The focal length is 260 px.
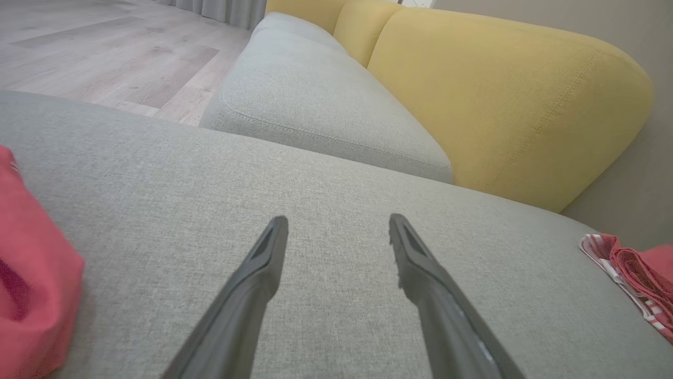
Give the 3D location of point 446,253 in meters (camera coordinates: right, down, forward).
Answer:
(0.100, 0.047, 0.233)

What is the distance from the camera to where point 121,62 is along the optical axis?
1.197 metres

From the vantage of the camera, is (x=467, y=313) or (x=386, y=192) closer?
(x=467, y=313)

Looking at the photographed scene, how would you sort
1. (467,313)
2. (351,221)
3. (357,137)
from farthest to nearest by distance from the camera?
(357,137) > (351,221) > (467,313)

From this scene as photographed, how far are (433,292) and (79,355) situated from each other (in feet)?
0.465

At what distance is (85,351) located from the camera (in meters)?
0.101

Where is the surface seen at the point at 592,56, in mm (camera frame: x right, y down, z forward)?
(479, -273, 451)

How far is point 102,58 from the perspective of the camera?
3.848 feet

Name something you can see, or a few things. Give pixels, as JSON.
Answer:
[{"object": "garment", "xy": [639, 268]}]

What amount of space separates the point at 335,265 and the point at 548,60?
0.629 meters

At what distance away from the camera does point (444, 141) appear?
0.720 m

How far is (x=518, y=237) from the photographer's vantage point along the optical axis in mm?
313

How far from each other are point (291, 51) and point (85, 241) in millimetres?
863

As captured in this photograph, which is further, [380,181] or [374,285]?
[380,181]

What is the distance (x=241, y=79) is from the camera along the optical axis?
1.732 feet

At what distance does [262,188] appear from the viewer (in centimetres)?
22.4

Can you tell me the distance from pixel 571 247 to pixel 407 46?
0.969 m

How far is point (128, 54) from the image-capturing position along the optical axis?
1300 mm
